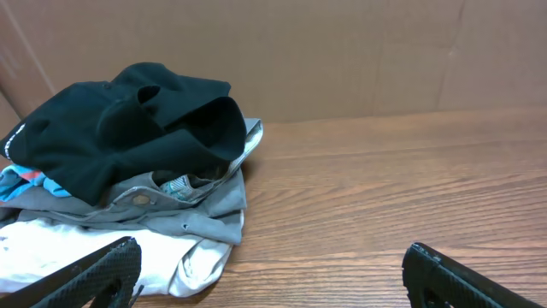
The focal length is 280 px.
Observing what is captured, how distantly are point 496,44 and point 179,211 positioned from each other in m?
0.666

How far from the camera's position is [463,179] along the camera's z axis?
403 millimetres

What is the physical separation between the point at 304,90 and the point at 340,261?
0.384 metres

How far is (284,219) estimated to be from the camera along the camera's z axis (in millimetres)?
353

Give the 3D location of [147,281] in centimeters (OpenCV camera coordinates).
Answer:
(-11.6, 11.5, 25.1)

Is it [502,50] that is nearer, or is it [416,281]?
[416,281]

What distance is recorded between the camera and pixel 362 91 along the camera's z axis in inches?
23.38

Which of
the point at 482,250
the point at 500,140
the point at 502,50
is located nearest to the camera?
the point at 482,250

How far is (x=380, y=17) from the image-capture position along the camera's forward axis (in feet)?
1.691

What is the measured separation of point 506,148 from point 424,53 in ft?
0.760

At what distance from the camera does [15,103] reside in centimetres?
58.1

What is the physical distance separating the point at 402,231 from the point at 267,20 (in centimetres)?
41.8

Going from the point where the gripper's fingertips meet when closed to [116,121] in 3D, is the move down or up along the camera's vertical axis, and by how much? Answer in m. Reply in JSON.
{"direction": "up", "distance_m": 0.067}

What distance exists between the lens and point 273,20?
0.511 meters

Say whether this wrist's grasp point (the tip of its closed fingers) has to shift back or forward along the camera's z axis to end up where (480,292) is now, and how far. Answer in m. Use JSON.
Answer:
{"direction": "back", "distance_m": 0.033}

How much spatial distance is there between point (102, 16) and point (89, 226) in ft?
1.312

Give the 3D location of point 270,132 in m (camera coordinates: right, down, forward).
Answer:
(-0.009, -0.048, 0.580)

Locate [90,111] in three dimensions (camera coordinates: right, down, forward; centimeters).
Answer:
(-20.3, -4.8, 30.2)

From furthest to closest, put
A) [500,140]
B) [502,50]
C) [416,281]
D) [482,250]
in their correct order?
[502,50], [500,140], [482,250], [416,281]

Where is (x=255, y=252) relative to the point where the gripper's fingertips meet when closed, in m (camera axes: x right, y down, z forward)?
(-0.020, 0.075, 0.215)

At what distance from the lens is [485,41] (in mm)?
547

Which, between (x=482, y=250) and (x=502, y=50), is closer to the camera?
(x=482, y=250)

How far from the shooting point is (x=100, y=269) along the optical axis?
74mm

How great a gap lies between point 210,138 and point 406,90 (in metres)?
0.467

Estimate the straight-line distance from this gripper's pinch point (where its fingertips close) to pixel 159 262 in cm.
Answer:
20.1

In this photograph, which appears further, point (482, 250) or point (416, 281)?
point (482, 250)

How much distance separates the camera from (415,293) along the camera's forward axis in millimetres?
88
